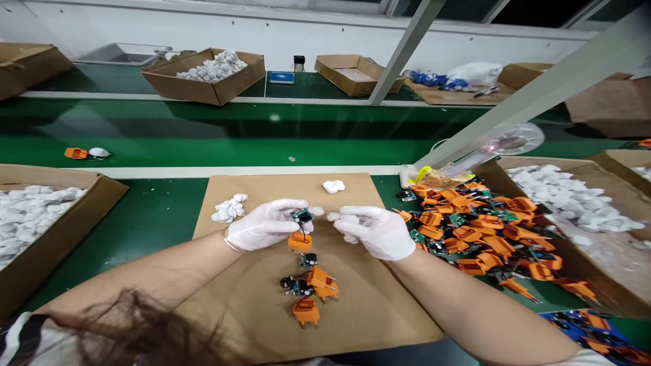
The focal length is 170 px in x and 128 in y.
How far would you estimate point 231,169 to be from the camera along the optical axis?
1.199ft

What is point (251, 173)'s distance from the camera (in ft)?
1.242

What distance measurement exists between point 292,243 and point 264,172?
0.791ft

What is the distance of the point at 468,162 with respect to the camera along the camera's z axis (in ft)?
1.197

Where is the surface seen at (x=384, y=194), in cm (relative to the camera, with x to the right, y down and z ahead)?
(13.3, 3.6, 41.7)

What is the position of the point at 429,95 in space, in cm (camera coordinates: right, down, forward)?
(44.9, -51.3, 83.8)

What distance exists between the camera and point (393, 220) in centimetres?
25.9

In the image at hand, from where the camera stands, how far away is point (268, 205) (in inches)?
9.84

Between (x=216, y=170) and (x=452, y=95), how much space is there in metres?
1.097

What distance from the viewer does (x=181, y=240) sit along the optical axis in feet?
0.845

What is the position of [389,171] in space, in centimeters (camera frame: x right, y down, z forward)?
(16.3, -4.1, 46.9)

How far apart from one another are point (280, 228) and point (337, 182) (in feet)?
0.661

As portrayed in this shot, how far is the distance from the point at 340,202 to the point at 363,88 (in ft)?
2.038

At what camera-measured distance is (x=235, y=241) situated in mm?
218

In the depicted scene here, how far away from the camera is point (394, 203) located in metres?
0.406

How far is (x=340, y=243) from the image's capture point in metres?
0.311

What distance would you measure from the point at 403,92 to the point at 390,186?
0.678 meters
